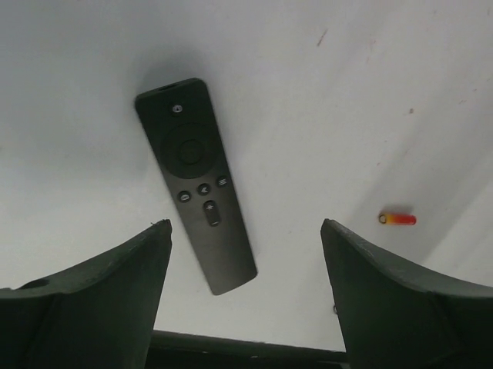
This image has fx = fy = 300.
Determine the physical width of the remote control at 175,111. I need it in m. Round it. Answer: Just about 0.04 meters.
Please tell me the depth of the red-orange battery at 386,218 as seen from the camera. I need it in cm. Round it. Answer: About 28 centimeters.
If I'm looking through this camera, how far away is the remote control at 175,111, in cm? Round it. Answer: It's about 16 centimeters away.
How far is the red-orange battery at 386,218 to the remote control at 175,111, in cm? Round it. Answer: Roughly 22 centimeters in a straight line.
